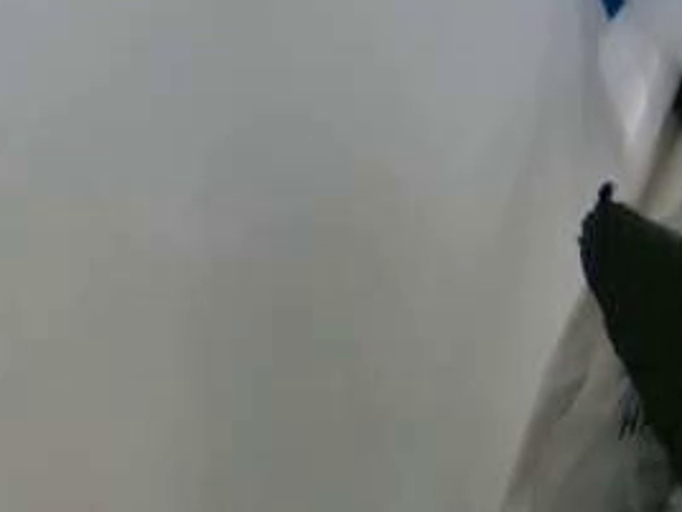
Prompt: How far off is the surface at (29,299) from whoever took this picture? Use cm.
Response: Its depth is about 48.6cm.

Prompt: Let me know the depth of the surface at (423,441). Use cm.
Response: The depth is 51.9cm.

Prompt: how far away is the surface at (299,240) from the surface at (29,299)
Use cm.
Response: My estimate is 16.7cm.

